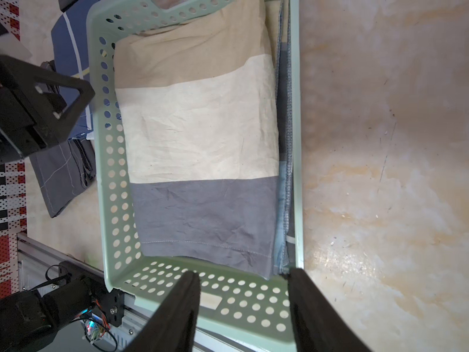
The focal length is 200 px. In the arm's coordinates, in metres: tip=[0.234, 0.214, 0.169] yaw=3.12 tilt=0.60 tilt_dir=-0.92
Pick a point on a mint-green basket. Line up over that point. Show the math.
Mint-green basket: at (244, 311)
Where the gripper would land: (284, 226)
Offset right in the image ~ -0.037 m
Offset up in the image ~ -0.081 m
Image right, in the arm's axes = (cos(yaw), sin(yaw)) = (cos(3.12), sin(3.12)) = (-1.000, 0.022)
Image up, in the arm's axes = (-sin(yaw), cos(yaw)) = (-0.022, -1.000)
Move = offset right * image right + offset up * image up = -0.037 * (-1.000, 0.022) + (-0.081) * (-0.022, -1.000) = (0.039, 0.080) m
New position = tip + move = (0.234, 0.214) + (0.039, 0.080) = (0.273, 0.294) m
Length of the move = sqrt(0.039**2 + 0.080**2) = 0.089 m
Lined up already (within 0.02 m)? 0.089 >= 0.02, so no
